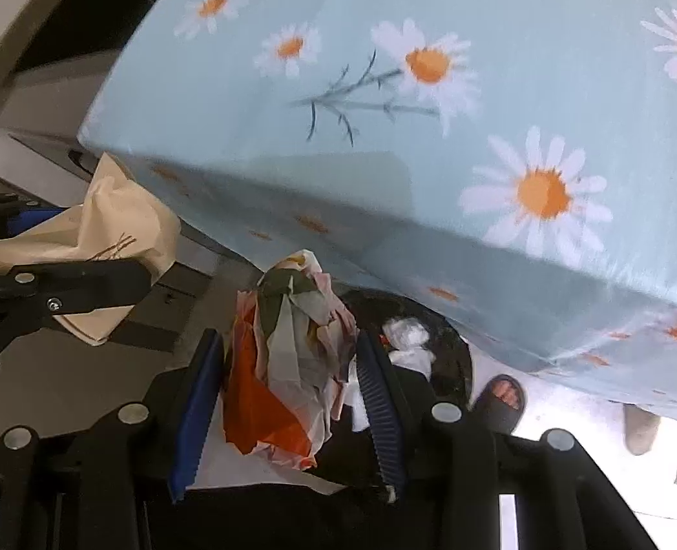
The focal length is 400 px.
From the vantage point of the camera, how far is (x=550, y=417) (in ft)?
2.711

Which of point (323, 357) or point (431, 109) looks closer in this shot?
point (323, 357)

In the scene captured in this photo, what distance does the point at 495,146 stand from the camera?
13.5cm

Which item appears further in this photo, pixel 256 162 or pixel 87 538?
pixel 256 162

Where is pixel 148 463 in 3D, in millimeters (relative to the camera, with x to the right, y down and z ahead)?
(-36, 39, 66)

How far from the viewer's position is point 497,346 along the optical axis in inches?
15.37

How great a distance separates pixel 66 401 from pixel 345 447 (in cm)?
78.4

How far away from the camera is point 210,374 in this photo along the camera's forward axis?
0.099 meters

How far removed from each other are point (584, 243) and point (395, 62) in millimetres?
110

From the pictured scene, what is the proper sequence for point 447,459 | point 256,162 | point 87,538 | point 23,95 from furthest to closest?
1. point 23,95
2. point 256,162
3. point 447,459
4. point 87,538

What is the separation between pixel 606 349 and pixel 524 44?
0.175 metres

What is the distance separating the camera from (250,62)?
7.46 inches

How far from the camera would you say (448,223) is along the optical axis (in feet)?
0.445

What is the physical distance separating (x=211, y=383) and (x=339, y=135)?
0.111 m

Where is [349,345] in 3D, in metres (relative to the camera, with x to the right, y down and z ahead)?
(0.003, 0.021, 0.120)

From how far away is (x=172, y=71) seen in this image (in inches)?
8.40

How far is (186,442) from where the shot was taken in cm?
7.5

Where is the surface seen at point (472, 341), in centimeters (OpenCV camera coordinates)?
(17.0, 8.5, 47.8)

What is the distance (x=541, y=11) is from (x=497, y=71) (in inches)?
1.98

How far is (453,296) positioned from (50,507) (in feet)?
0.760

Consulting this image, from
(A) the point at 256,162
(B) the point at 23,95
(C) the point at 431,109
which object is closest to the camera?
(C) the point at 431,109

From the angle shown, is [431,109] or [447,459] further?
[431,109]

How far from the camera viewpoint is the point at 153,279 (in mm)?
143
